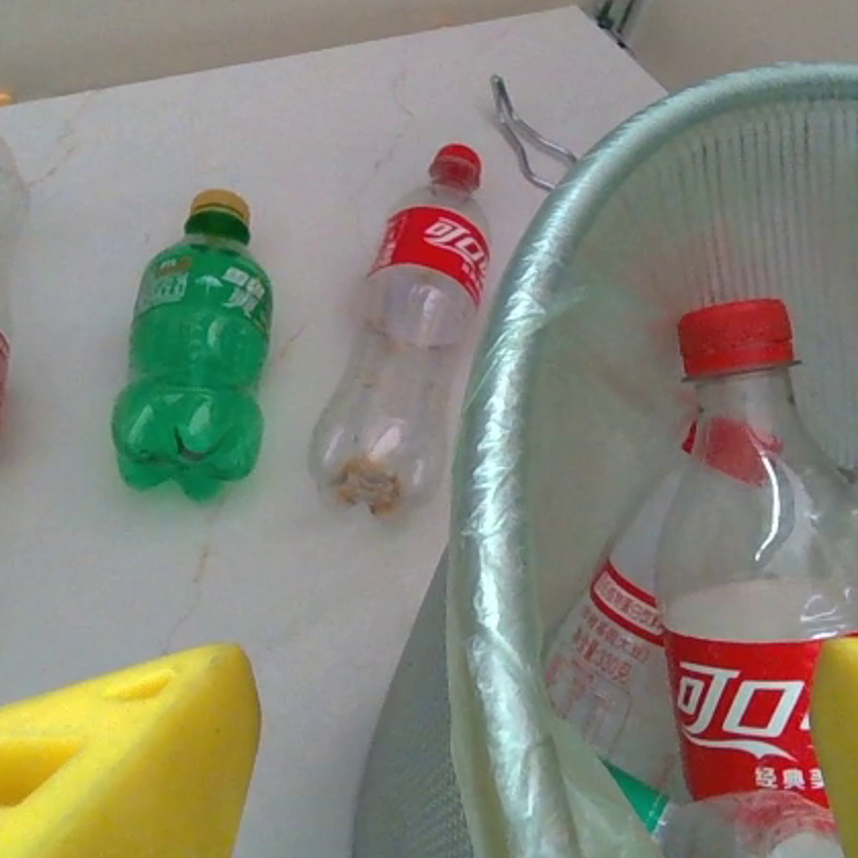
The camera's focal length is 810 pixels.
Q1. Which side of the red-capped cola bottle at (756, 582), right or left in the camera view, faces away from the green bottle at (191, 365)?
A1. right

Q2. With x set to the green bottle at (191, 365)'s center column, would img[:, :x] contain the red-capped cola bottle at (756, 582)'s center?
A2. no

Q3. In a nearest-first ordering of the red-capped cola bottle at (756, 582) and the green bottle at (191, 365) by distance from the camera, would placing the green bottle at (191, 365) second be wrong or correct?
A3. correct

